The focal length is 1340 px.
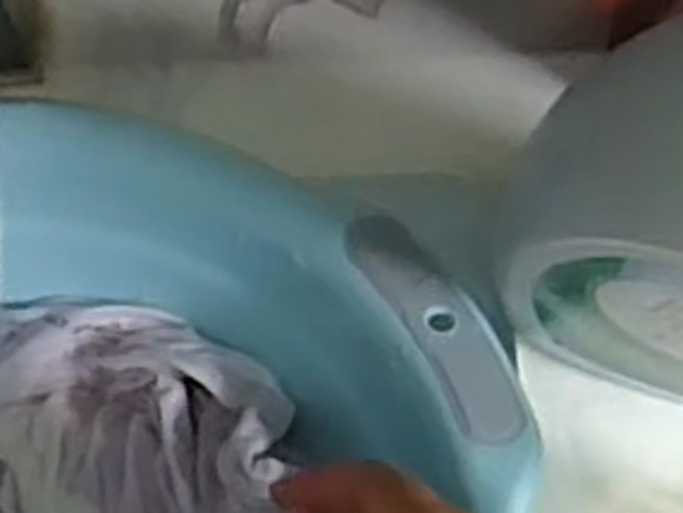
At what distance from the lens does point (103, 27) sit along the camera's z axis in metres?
0.558

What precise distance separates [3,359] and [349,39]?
0.662 ft

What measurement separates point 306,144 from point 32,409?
0.165 meters

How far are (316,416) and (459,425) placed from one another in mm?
97

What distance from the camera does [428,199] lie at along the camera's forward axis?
1.810 feet

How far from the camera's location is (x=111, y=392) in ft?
1.889

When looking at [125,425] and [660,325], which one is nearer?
[660,325]

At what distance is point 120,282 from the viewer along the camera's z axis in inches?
22.76

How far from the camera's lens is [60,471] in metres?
0.559

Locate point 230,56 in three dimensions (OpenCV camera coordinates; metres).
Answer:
(-0.047, -0.083, 0.566)

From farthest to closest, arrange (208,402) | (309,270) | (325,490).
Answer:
1. (208,402)
2. (309,270)
3. (325,490)

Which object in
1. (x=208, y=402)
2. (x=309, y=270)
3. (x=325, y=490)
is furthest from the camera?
(x=208, y=402)

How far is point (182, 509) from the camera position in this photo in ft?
1.737

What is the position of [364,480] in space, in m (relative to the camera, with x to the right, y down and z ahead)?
(0.007, 0.066, 0.394)

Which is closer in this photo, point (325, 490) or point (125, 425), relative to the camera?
point (325, 490)

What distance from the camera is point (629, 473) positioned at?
53.7cm

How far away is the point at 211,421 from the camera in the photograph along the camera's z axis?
0.553 metres

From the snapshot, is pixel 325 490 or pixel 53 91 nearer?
pixel 325 490

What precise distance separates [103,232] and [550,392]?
0.655ft

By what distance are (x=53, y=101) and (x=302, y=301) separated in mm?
138

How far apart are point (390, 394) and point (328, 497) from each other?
3.43 inches

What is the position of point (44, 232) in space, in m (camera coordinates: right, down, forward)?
(-0.129, -0.011, 0.577)

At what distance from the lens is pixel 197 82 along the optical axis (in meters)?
0.559
